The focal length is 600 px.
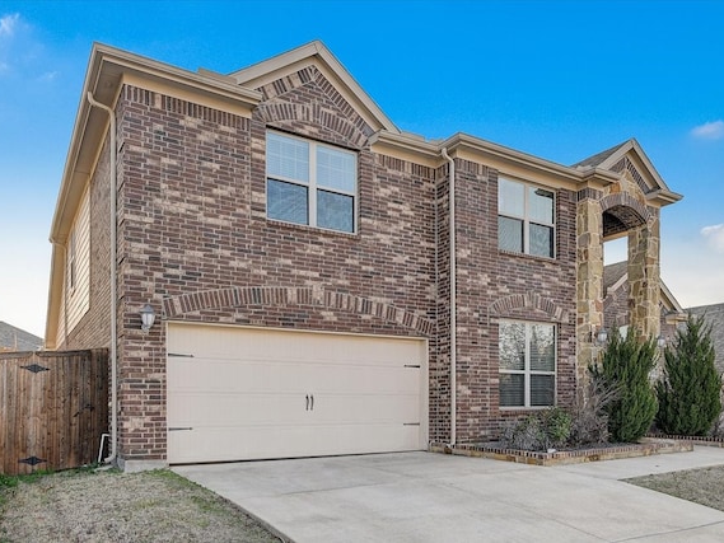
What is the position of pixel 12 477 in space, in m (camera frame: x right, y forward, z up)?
(-4.63, 8.03, -2.73)

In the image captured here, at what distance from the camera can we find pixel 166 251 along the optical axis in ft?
28.1

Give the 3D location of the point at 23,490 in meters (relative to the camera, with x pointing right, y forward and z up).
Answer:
(-3.97, 7.12, -2.57)

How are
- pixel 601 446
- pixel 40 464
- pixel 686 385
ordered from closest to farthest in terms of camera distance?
pixel 40 464 < pixel 601 446 < pixel 686 385

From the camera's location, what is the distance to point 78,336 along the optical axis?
13.5 meters

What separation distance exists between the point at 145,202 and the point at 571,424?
784 centimetres

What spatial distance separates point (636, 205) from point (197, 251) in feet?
32.6

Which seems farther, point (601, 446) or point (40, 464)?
point (601, 446)

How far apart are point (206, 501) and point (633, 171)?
461 inches

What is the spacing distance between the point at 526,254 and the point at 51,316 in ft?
49.6

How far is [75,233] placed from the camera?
47.8 feet

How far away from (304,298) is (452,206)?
337cm

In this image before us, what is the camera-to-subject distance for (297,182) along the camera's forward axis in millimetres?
9927

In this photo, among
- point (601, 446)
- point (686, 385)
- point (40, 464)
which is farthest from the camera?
point (686, 385)

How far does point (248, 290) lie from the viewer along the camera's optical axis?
9.17 metres

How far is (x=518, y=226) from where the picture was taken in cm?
1224

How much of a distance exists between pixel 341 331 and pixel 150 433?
11.0ft

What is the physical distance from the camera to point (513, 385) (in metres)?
11.7

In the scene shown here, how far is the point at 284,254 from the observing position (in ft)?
31.4

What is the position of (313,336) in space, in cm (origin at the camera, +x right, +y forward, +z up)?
(-79, 988, -107)

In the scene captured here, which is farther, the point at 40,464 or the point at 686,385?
the point at 686,385

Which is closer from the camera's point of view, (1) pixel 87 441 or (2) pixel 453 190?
(1) pixel 87 441

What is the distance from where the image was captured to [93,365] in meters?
9.03
